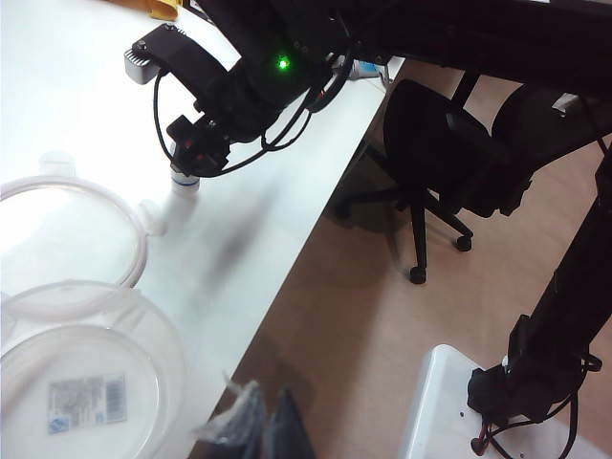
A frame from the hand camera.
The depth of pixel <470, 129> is 50.1 inches.
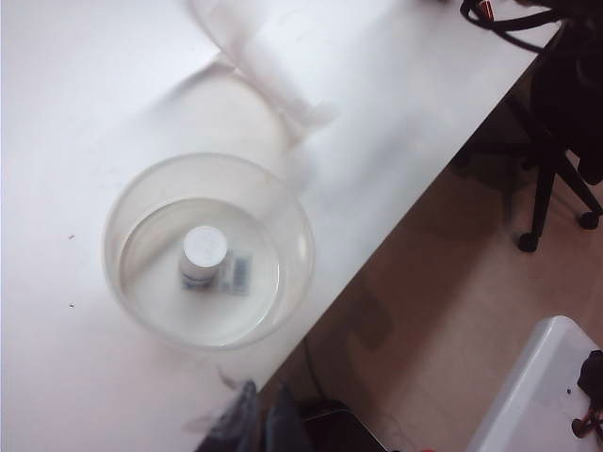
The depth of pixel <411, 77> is 22.3 inches.
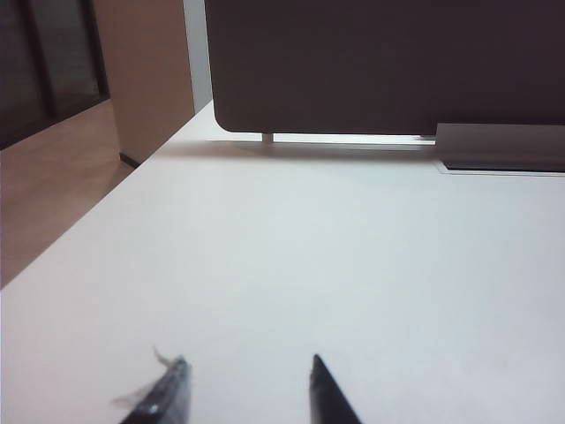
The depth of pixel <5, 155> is 108.5 inches.
